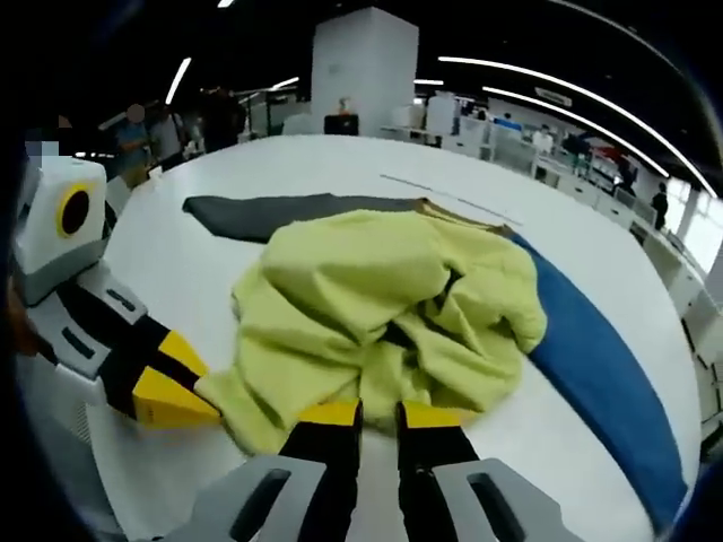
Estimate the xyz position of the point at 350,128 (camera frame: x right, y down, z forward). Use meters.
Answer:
(-0.256, -1.817, 2.251)

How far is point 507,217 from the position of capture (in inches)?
13.44

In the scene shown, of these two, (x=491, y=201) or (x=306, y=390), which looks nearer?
(x=306, y=390)

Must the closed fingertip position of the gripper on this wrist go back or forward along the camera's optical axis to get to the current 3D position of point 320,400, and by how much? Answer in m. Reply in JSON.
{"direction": "back", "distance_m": 0.019}

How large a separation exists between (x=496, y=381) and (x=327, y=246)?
130 mm

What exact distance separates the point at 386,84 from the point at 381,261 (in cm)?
323.1

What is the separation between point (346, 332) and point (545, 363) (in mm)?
139

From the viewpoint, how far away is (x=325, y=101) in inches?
90.25

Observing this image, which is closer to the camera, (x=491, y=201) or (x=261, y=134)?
(x=491, y=201)

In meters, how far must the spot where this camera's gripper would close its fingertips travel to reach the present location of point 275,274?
0.096

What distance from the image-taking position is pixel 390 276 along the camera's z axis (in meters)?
0.128

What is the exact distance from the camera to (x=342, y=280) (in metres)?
0.128

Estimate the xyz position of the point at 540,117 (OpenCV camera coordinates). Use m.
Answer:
(4.113, -4.237, 3.666)

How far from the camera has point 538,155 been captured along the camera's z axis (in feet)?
4.753

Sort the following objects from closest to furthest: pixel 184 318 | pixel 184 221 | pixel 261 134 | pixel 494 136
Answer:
pixel 184 318, pixel 184 221, pixel 494 136, pixel 261 134

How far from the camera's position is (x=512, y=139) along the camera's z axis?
5.086 ft

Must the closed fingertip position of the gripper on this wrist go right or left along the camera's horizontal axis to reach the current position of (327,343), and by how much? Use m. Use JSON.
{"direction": "left", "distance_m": 0.035}

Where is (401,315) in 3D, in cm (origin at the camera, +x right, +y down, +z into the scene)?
(1.6, 1.5, 13.5)

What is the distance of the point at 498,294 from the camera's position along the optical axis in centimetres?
14.3

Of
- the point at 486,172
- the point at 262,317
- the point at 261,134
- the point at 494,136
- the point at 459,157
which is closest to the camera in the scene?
the point at 262,317

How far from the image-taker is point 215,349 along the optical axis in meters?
0.138

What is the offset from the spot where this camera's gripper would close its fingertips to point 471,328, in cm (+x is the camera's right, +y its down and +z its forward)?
(4.9, -3.2, 1.0)

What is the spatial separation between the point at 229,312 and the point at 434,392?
15.8 cm

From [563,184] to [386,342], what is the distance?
2270 mm

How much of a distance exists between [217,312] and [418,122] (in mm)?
2690

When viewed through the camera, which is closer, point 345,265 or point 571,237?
point 345,265

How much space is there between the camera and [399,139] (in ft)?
8.750
